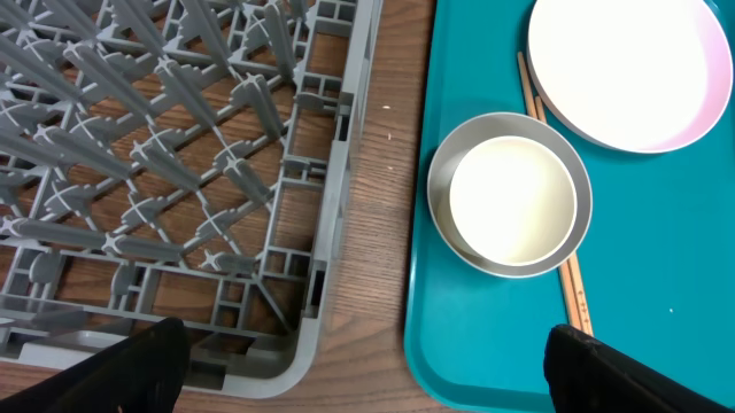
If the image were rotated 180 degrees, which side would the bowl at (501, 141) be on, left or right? left
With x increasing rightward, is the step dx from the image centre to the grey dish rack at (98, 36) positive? no
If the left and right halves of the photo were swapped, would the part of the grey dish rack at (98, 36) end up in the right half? yes
